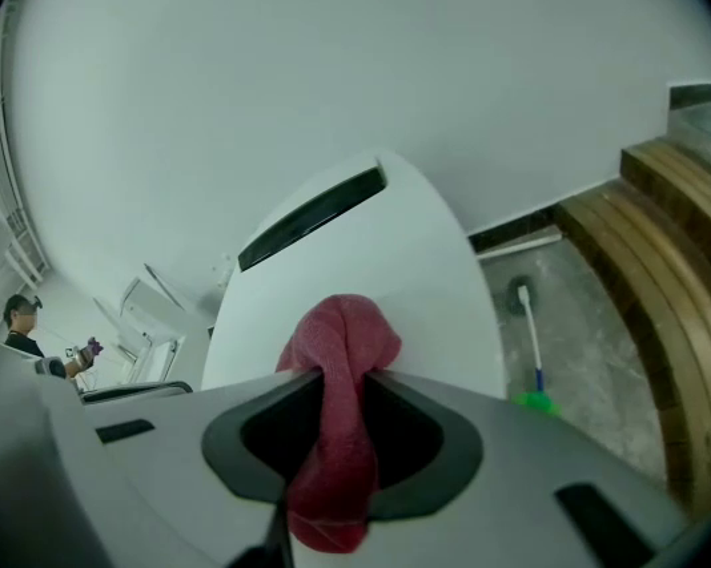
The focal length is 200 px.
So how far away from us is the point at (236,353) in this picture? Reply in plain English. Looks like 9.3 inches.
Could you estimate how far the point at (497,289) is from the camera? Reply in plain English. I'd estimate 21.7 inches.
depth check: the point at (337,284) vs the point at (352,374), which is farther
Reply in plain English. The point at (337,284) is the more distant one.
What is the depth value of the point at (264,176)? Reply in plain English. 19.9 inches from the camera.
How far back from the lens is the point at (444,369)? Reply in plain English. I'd estimate 4.7 inches.
The point at (156,298) is how far from the camera? Reply in plain English. 25.5 inches.
Calculate the distance from the point at (236,353) to the point at (444,369). Reply in plain English. The distance is about 9.7 inches.
